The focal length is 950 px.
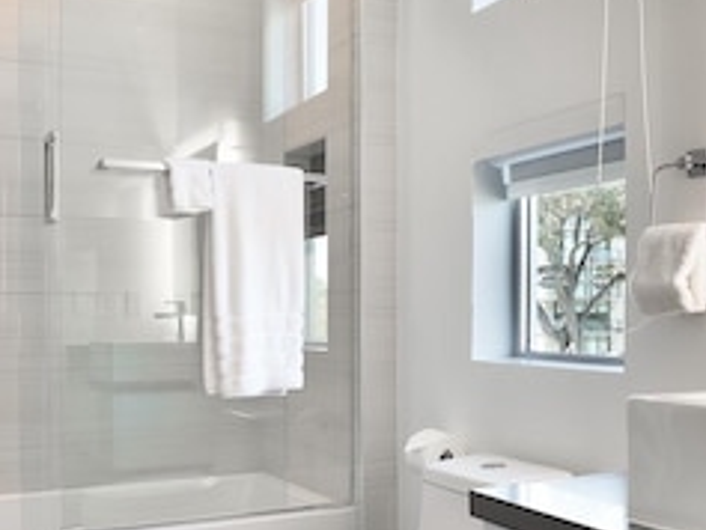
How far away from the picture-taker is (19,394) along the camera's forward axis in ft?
9.43

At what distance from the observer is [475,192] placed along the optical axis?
2.42 meters

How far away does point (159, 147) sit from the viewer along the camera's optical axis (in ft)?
9.30

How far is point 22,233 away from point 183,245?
50 cm

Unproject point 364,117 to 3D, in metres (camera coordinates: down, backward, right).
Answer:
(-0.43, -2.82, 0.04)

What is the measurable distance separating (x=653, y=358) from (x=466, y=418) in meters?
0.73

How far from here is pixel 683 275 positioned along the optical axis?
160cm

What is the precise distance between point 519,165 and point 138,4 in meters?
1.28

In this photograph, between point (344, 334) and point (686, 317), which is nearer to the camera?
point (686, 317)

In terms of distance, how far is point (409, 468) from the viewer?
8.87ft

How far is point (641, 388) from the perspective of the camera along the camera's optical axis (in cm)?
183

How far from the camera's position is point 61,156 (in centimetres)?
281

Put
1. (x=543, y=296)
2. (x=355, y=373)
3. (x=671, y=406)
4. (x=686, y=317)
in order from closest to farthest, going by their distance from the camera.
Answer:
(x=671, y=406), (x=686, y=317), (x=543, y=296), (x=355, y=373)

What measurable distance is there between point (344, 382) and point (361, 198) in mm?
548

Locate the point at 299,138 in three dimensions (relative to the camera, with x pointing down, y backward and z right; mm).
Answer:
(-371, -2878, -152)

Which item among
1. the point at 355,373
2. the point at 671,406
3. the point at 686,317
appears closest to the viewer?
the point at 671,406

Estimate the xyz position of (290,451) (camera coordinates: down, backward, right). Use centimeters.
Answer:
(56, -281, -18)

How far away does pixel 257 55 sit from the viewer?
9.63 feet

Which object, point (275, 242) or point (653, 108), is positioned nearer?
point (653, 108)

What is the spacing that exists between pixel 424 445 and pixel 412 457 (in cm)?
5

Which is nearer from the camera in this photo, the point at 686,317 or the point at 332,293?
the point at 686,317

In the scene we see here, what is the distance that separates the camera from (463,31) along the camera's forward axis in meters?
2.49

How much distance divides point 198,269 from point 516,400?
3.36 feet
